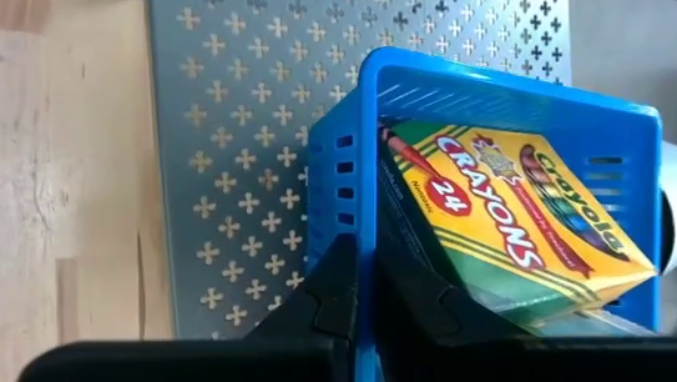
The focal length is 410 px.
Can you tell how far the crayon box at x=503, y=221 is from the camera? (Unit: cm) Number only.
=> 13.0
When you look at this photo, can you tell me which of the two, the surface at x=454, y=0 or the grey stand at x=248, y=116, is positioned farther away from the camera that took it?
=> surface at x=454, y=0
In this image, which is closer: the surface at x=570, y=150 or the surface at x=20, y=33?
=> surface at x=570, y=150
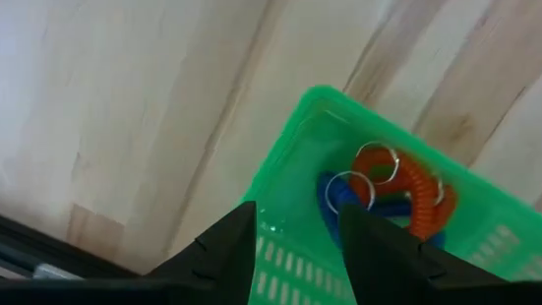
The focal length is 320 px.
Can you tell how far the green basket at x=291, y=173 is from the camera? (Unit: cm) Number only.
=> 18.3
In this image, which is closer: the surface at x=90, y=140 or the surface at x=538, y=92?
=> surface at x=538, y=92
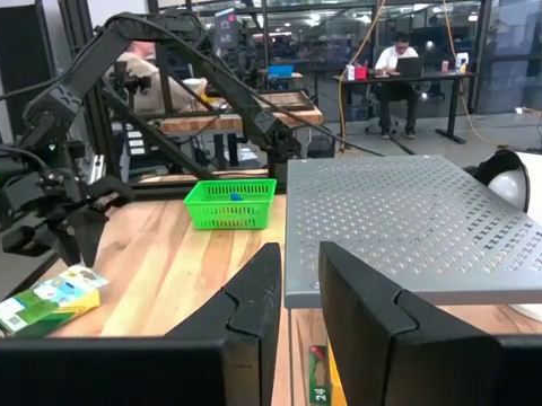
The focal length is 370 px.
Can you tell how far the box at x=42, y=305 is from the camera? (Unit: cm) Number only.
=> 41.9
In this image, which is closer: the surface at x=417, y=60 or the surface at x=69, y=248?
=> surface at x=69, y=248
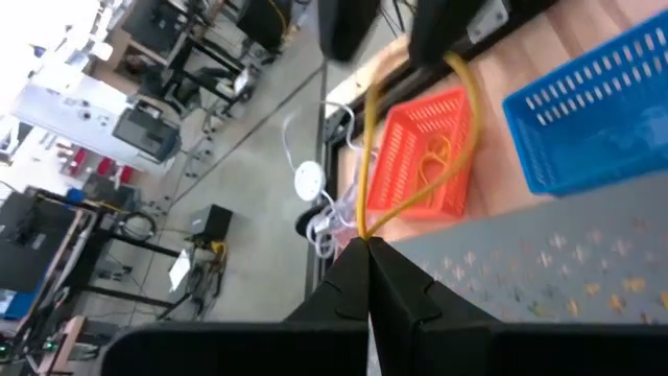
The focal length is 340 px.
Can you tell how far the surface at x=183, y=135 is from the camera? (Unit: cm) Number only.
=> 558.0
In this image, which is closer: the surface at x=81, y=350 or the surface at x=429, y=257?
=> surface at x=429, y=257
